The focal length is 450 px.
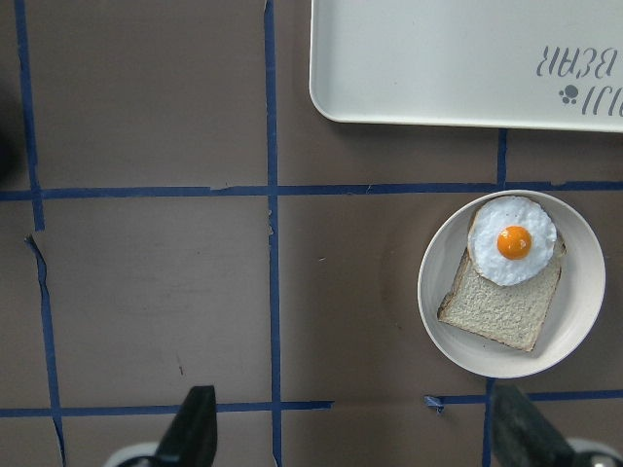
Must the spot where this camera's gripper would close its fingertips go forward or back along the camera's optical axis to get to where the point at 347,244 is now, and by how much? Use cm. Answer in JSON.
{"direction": "forward", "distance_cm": 31.7}

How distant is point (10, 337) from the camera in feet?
1.566

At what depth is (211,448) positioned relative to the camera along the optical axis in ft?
0.460

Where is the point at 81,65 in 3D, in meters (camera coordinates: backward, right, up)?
(-0.443, -0.229, 0.167)

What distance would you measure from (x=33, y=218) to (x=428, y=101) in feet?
1.380

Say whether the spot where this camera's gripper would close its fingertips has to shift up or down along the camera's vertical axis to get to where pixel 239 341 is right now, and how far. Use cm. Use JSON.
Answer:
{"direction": "down", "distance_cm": 5.7}

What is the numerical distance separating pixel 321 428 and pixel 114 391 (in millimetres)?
231

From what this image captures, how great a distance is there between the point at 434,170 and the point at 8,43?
44.2 centimetres

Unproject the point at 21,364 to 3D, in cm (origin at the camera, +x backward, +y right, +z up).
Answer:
(-48.2, -31.3, -13.8)

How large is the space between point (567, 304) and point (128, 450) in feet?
1.661

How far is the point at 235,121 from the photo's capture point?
456 mm

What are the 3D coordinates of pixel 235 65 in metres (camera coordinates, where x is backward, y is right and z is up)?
(-0.449, -0.079, 0.169)

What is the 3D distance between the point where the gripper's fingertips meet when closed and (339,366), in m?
0.347

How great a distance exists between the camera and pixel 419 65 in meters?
0.454

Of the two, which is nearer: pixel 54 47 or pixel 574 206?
pixel 54 47

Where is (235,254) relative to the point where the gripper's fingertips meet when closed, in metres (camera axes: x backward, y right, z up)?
(-0.314, -0.096, 0.037)

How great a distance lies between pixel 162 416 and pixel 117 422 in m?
0.049

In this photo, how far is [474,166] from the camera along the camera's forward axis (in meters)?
0.472

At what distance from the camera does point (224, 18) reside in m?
0.443

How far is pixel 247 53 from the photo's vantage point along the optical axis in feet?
1.470

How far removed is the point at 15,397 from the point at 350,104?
1.560 feet

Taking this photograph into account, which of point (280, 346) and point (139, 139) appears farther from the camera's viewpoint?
point (280, 346)

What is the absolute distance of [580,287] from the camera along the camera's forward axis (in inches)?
18.84

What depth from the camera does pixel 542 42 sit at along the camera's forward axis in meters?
0.456
